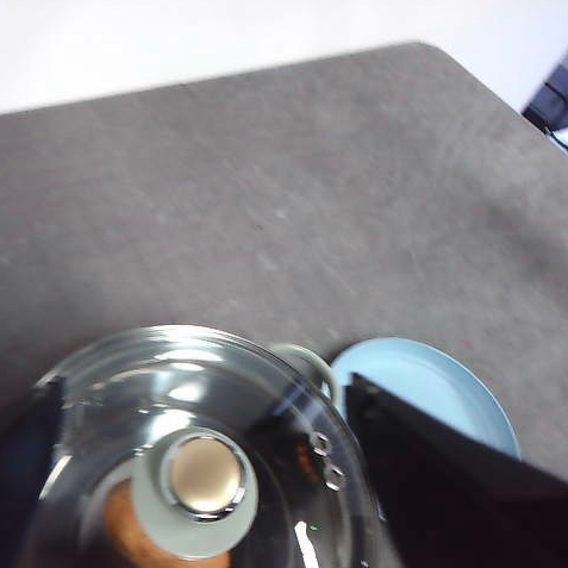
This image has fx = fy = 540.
Input: If this photo were flipped vertically, which side would the orange-brown potato at (128, 536) be on, right or left? Format: JSON
Output: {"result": "left"}
Input: Which direction, left or right, would a camera pan that heads away from the lid at (175, 378)? Format: JSON
Output: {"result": "right"}
